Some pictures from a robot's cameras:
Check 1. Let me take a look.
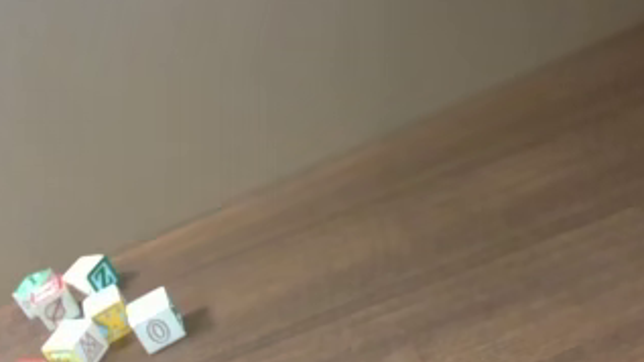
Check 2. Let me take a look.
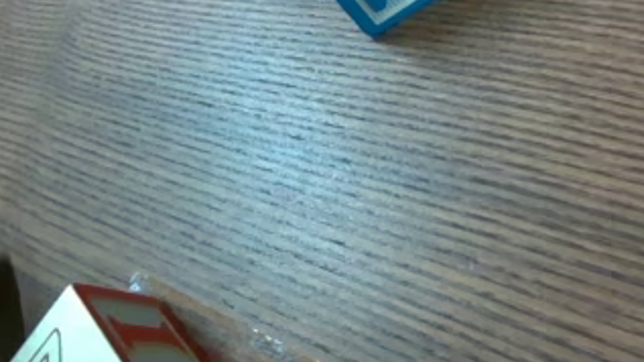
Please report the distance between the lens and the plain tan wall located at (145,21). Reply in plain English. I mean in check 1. About 564 mm from the camera.
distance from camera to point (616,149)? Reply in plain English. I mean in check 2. Depth: 119 mm.
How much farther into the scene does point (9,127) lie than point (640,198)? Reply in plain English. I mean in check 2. I'd say 85 mm.
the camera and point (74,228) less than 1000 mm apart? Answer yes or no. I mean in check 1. yes
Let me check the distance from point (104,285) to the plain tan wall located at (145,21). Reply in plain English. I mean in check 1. About 232 mm, straight-line.
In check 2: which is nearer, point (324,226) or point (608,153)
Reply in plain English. Point (608,153) is closest.
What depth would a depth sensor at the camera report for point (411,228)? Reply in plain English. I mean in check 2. About 133 mm from the camera.
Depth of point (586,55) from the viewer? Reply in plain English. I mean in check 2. Around 126 mm.
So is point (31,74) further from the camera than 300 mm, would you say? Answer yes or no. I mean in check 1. yes
